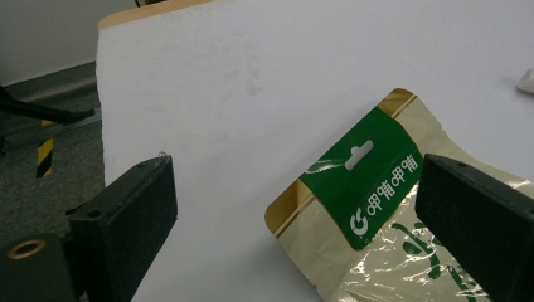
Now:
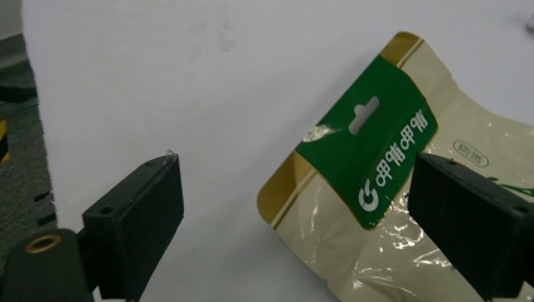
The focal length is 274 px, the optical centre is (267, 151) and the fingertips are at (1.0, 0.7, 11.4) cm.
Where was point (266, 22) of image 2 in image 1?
[287, 73]
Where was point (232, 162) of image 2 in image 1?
[248, 186]
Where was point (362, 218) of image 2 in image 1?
[352, 240]
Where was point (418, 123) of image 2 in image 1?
[409, 165]
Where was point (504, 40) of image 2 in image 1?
[495, 99]
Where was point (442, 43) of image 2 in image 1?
[437, 99]
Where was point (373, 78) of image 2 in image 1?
[369, 125]
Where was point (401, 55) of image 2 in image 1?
[396, 108]
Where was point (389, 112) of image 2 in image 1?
[382, 154]
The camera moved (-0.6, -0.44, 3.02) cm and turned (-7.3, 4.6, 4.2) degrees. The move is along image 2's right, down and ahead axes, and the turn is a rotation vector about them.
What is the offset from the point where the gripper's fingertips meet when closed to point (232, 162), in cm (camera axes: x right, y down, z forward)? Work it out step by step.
Match in image 1: (248, 186)
Lens distortion: small
With the camera's turn undone = (248, 186) rotated by (7.3, -4.6, -4.2) degrees = (227, 153)
Disparity in y = 153 - 162 = -9 px, too small to triangulate
Depth ≈ 14.1 cm
Right of the camera = (x - centre x) * depth / focal length = (232 - 267) * 14.1 / 274 = -1.8 cm
Down from the camera = (y - centre y) * depth / focal length = (162 - 151) * 14.1 / 274 = 0.6 cm
From the fingertips = (right, down, depth) - fingertips = (-1.8, 0.6, 14.1) - (1.0, 0.7, 11.4) = (-2.8, -0.1, 2.7) cm
Between the fingers? no
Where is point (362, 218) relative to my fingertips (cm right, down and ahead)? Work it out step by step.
Match in image 1: (352, 240)
Lens distortion: small
With the camera's turn undone = (352, 240) rotated by (7.3, -4.6, -4.2) degrees = (331, 196)
Disparity in x = 331 - 362 = -31 px
Pixels from centre = 331 - 267 = 64 px
Depth = (focal length * move right - pixels from centre * move ahead) / disparity = (274 * (-0.6) - 64 * 3.02) / (-31) = (-164.4 - 193.28) / (-31) = -357.68 / (-31) = 11.5 cm
Right of the camera = (x - centre x) * depth / focal length = (362 - 267) * 11.5 / 274 = 4.0 cm
Down from the camera = (y - centre y) * depth / focal length = (218 - 151) * 11.5 / 274 = 2.8 cm
From the fingertips = (right, down, depth) - fingertips = (4.0, 2.8, 11.5) - (1.0, 0.7, 11.4) = (3.0, 2.1, 0.1) cm
Between the fingers? no
